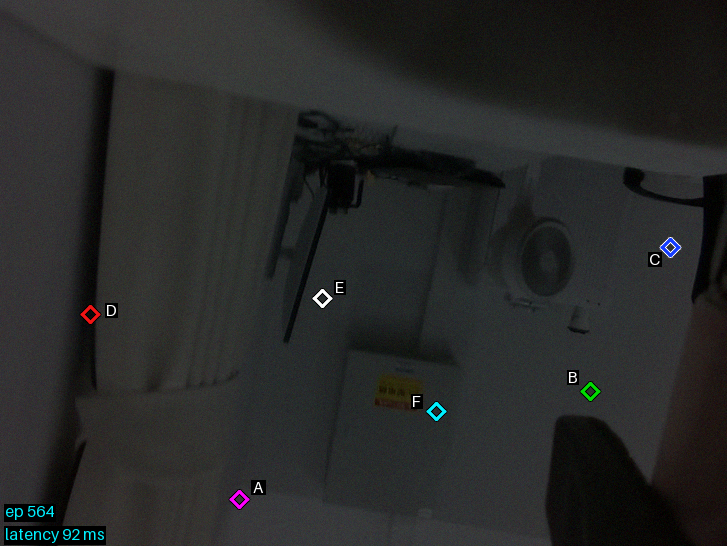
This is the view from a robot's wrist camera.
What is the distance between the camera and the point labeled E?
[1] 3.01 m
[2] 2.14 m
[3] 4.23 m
[1] 3.01 m
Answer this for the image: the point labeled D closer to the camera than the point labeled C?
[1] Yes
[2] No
[1] Yes
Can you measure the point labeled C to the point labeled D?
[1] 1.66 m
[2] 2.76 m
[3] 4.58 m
[2] 2.76 m
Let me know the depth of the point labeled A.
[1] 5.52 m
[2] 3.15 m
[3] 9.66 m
[2] 3.15 m
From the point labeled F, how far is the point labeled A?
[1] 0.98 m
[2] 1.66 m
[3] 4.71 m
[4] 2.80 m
[1] 0.98 m
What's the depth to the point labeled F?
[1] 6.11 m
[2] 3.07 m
[2] 3.07 m
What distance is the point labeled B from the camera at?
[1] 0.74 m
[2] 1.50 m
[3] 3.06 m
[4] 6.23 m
[3] 3.06 m
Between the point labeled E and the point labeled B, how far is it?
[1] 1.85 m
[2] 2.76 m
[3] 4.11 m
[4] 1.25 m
[4] 1.25 m
